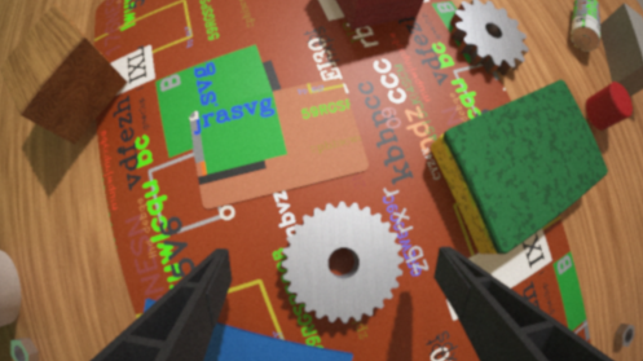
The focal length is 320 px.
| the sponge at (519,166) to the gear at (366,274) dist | 4 inches |
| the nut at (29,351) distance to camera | 5 inches |
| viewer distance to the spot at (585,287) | 6 inches |
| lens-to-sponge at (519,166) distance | 6 inches |
